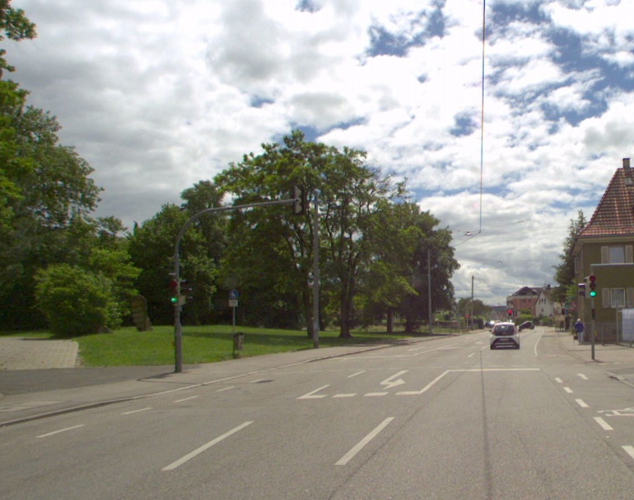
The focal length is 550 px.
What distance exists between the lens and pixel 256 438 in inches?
322

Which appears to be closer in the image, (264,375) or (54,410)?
(54,410)

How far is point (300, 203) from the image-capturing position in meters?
20.8

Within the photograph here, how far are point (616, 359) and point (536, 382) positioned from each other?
27.7 feet

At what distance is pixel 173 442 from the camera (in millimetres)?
8484

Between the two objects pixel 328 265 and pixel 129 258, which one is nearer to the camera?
pixel 328 265

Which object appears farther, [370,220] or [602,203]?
[370,220]

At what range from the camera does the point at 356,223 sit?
151 ft

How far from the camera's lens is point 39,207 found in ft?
92.6

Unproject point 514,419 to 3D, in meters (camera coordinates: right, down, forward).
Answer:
(3.05, 2.60, 7.96)

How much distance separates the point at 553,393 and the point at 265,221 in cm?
3584

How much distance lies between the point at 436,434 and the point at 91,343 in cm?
3417

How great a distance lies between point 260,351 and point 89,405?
66.5ft

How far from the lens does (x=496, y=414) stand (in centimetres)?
853

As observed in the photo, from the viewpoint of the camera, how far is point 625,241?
3219cm

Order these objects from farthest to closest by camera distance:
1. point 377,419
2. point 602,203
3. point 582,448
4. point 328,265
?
point 328,265 → point 602,203 → point 377,419 → point 582,448

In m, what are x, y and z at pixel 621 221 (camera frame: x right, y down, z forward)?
(20.06, -2.13, 33.19)

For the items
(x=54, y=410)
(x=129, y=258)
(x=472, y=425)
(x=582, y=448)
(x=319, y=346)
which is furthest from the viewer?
(x=129, y=258)

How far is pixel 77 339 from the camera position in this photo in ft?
138

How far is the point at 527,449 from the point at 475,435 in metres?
1.06

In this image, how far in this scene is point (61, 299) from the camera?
4134 centimetres

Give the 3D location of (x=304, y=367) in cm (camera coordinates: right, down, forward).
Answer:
(-37, 495, 2407)

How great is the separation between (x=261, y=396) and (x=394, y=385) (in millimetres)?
3263
